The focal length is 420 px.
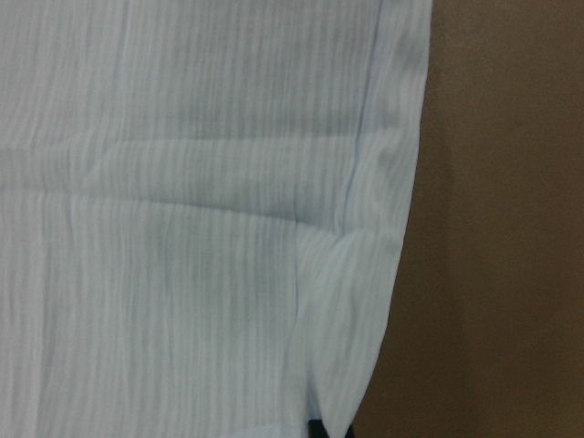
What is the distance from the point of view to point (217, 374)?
182 millimetres

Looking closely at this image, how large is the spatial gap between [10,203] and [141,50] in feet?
0.31

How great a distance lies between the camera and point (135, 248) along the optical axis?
0.19m

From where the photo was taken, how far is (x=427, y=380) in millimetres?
174

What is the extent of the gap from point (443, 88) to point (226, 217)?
11.0cm

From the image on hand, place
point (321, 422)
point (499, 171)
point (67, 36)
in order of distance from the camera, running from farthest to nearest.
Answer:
1. point (67, 36)
2. point (499, 171)
3. point (321, 422)

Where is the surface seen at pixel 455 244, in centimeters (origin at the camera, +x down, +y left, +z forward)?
(1.1, -6.8, 17.7)

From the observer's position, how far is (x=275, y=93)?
0.617 ft

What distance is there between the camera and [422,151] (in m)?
0.18

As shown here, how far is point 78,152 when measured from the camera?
194 mm

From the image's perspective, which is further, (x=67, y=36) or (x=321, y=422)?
(x=67, y=36)

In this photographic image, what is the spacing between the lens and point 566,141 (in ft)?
0.58

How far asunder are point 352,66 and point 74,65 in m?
0.13

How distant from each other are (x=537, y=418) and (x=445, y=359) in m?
0.04

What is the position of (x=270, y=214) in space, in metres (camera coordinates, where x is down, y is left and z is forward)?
(-0.001, 0.010, 0.184)

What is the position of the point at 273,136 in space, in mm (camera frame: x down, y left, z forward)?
(-36, 9, 187)

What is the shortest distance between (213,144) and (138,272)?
0.216 ft

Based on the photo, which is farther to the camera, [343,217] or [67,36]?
[67,36]

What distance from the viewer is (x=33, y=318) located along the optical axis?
191mm

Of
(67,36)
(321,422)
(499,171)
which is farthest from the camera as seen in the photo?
(67,36)

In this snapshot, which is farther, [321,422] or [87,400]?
[87,400]

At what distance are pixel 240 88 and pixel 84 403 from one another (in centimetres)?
15.7

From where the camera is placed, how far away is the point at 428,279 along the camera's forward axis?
177 millimetres
